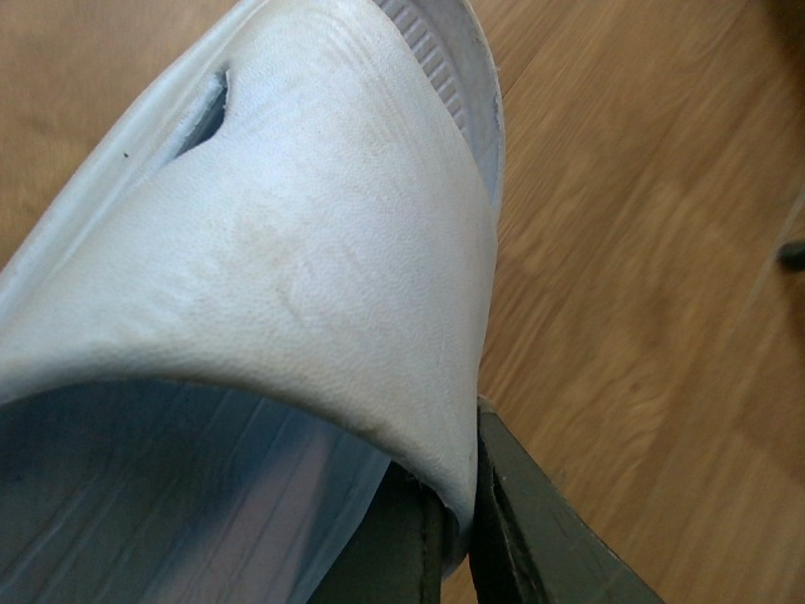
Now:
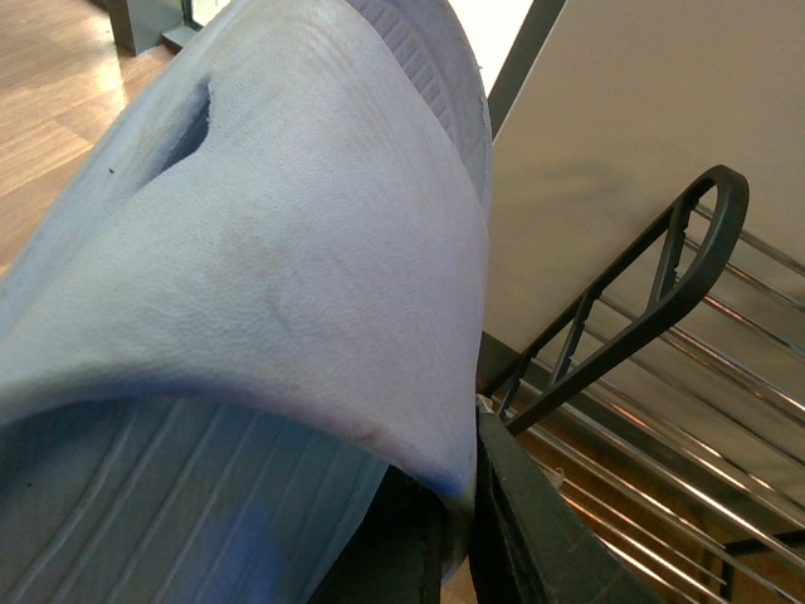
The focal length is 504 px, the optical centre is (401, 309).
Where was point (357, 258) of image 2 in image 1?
moved
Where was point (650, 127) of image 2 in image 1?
out of view
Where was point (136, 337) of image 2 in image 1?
moved
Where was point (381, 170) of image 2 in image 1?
moved
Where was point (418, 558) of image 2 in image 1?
on the gripper
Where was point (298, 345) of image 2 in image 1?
moved
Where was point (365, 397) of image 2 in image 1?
moved
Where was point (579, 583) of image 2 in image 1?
on the gripper
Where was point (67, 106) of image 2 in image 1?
out of view
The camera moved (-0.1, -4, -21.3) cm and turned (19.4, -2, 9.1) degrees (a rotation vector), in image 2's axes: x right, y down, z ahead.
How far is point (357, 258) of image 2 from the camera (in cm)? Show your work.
Same point in image 1: it moved, so can't triangulate
Depth by eye ≈ 6.6 cm
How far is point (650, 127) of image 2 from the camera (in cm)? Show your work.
Same point in image 1: out of view, so can't triangulate
Depth by eye ≈ 45.3 cm
